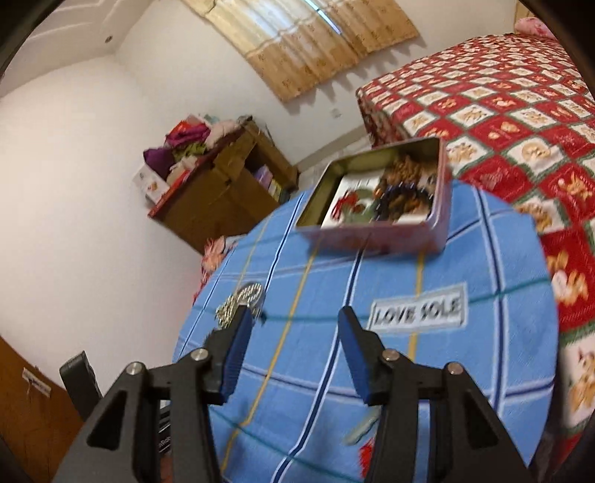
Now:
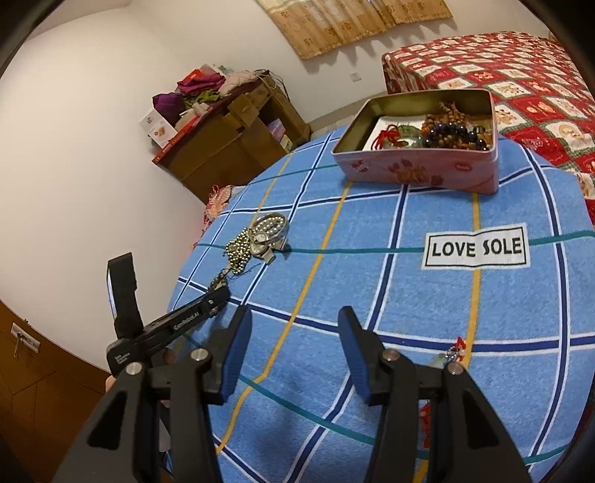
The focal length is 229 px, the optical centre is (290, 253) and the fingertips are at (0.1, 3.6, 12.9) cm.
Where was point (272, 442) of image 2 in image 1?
[253, 470]
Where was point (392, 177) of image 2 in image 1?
[347, 246]
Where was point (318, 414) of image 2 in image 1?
[285, 450]
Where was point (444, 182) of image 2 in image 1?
[392, 248]
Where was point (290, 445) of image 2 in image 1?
[265, 472]
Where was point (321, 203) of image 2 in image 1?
[291, 272]
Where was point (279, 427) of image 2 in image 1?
[258, 460]
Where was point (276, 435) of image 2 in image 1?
[256, 465]
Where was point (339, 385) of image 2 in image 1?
[301, 428]
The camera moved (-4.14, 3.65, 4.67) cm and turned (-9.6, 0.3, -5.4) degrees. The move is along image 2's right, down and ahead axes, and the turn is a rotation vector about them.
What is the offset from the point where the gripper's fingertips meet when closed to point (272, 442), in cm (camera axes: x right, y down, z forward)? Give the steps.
In image 1: (253, 470)
Lens distortion: too large to triangulate
Depth by eye ≈ 13.4 cm
Right of the camera ≈ -1.5 cm
Down from the camera ≈ 14.9 cm
Offset = (right, down, depth) − fingertips = (-1.5, 14.9, 13.4) − (0.1, 3.6, 12.9) = (-1.6, 11.3, 0.5) cm
Would closing now pinch that exact spot? no
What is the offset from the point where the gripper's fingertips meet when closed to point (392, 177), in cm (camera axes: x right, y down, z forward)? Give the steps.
In image 1: (347, 246)
Lens distortion: too large to triangulate
Depth by eye ≈ 22.7 cm
Right of the camera ≈ 11.3 cm
Down from the camera ≈ -8.5 cm
Offset = (right, down, depth) − fingertips = (11.3, -8.5, 22.7) − (0.1, 3.6, 12.9) = (11.2, -12.1, 9.8) cm
Would closing now pinch that exact spot? no
